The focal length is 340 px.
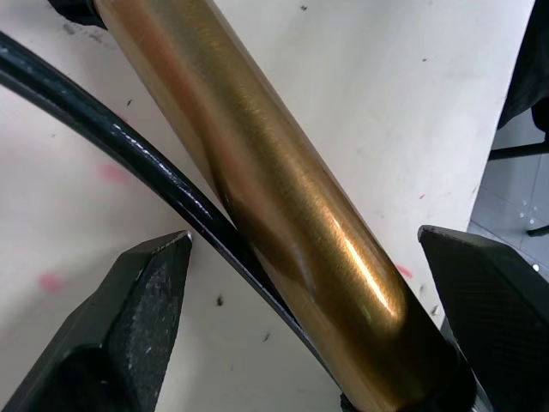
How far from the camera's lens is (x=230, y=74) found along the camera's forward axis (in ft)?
0.279

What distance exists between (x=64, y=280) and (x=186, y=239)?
0.108 ft

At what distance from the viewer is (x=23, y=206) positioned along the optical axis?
0.291 ft

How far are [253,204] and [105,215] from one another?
4.3 centimetres

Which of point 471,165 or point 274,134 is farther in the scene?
point 471,165

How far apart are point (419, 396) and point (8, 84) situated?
11.2 centimetres

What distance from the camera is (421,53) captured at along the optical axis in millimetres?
150

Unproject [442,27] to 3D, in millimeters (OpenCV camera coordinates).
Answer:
(78, -85, 157)

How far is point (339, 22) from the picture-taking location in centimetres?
13.8

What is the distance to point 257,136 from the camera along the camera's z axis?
0.082 m

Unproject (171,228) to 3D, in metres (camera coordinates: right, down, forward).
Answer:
(-0.030, 0.006, 0.097)

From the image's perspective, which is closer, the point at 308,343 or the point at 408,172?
the point at 308,343

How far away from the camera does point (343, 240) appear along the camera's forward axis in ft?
0.257

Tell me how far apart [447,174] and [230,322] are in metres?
0.104

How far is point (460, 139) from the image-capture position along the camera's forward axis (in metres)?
0.144

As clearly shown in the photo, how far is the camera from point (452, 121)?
0.146m

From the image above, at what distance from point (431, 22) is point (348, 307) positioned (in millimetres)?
146

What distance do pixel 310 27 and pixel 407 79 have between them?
0.047 m

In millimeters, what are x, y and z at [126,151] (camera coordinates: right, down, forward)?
(-36, -14, 82)

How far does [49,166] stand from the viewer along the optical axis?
0.301 feet

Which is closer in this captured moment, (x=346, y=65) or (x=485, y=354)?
(x=485, y=354)
